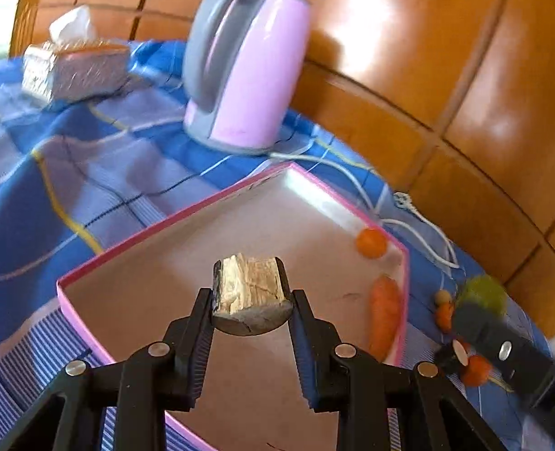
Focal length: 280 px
Question: Tell me if pixel (374,335) is farther away than pixel (388,27). (yes/no)
Answer: no

Question: For pixel (380,52) and pixel (240,113), whose distance to the camera is larger? Answer in a sentence.
Answer: Comparing pixel (240,113) and pixel (380,52), the more distant object is pixel (380,52).

Question: How far away does pixel (311,15) sit from the point where this was shot? Answer in a sentence.
Answer: Relative to the camera, pixel (311,15) sits at a depth of 0.294 meters.

Question: depth from camera for pixel (390,45)
Answer in a sentence.
Answer: In this image, the depth of pixel (390,45) is roughly 0.407 meters.

